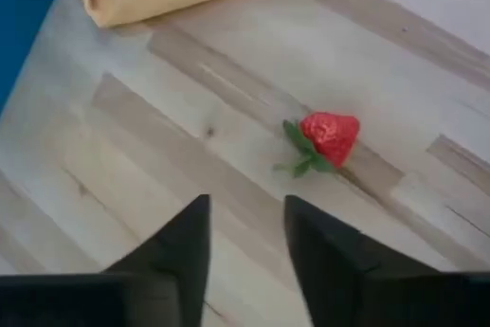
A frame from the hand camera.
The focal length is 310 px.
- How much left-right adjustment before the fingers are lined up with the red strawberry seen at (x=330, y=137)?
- right 4.2 cm
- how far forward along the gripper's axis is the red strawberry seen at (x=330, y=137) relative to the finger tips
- 5.5 cm
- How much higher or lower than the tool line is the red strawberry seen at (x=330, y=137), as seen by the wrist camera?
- up 0.9 cm
